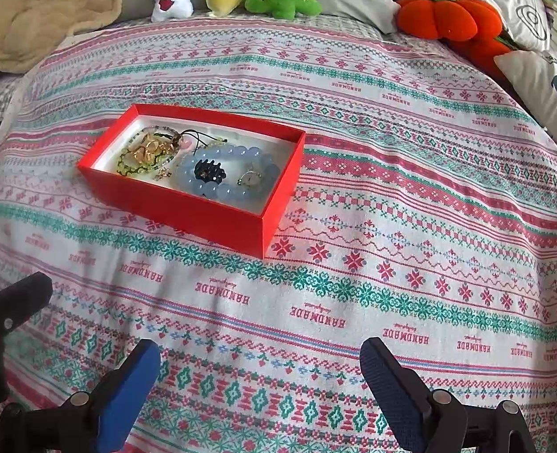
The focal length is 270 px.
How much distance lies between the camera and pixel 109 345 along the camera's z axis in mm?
161

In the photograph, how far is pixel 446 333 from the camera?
17.7 centimetres

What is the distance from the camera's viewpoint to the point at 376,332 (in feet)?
0.587

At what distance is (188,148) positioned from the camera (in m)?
0.223

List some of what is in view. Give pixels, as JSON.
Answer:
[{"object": "small ring", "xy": [249, 180]}]

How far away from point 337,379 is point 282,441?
0.186 feet

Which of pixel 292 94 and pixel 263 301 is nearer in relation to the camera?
pixel 263 301

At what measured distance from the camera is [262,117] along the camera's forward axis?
27.7cm

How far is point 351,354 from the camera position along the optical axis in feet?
0.565

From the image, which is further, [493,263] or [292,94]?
[292,94]

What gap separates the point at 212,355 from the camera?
0.166 metres

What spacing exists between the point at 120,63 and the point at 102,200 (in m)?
0.320

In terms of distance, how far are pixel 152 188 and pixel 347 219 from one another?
0.509 ft

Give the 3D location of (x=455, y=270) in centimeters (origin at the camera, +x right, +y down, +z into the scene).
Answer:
(16.1, 3.4, 20.9)

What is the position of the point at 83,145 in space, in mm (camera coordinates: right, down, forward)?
(-234, -110, 263)

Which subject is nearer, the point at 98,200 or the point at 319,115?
the point at 98,200

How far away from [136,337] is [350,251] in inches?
6.93

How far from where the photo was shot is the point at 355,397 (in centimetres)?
15.5
